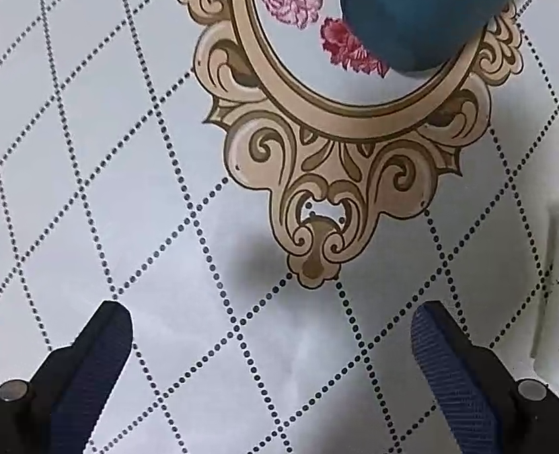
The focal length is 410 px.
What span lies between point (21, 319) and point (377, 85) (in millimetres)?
254

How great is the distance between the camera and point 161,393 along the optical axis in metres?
0.213

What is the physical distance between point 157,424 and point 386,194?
18.4cm

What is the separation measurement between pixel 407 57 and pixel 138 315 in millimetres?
194

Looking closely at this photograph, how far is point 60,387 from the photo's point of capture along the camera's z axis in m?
0.071

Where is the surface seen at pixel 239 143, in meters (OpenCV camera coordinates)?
(-0.021, -0.044, 0.213)

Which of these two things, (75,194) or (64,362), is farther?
(75,194)

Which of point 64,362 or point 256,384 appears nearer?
point 64,362

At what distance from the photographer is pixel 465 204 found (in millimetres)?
211

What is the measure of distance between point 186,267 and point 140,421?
0.325 ft

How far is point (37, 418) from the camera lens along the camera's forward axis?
6.4 centimetres

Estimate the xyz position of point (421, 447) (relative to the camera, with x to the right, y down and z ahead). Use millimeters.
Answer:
(84, 133, 210)

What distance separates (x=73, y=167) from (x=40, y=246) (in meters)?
0.052

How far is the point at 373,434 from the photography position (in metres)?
0.211

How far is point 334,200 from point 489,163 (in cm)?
9.4

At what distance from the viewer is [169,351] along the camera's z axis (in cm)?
21.3

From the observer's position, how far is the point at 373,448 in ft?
0.690

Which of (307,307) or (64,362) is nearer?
(64,362)

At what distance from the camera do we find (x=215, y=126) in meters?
0.214

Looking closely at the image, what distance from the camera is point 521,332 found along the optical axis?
0.689 feet

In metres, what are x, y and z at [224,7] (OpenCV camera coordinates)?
(-0.032, -0.127, 0.214)
